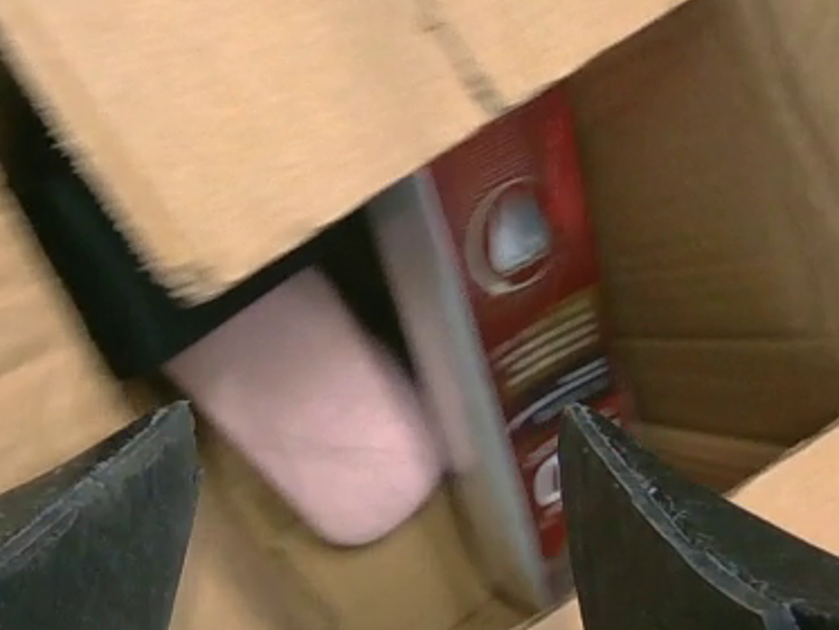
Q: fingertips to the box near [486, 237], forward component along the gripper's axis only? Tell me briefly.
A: The box near [486, 237] is 115 mm ahead.
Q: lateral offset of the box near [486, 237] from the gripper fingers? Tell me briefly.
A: It comes to 29 mm to the right.
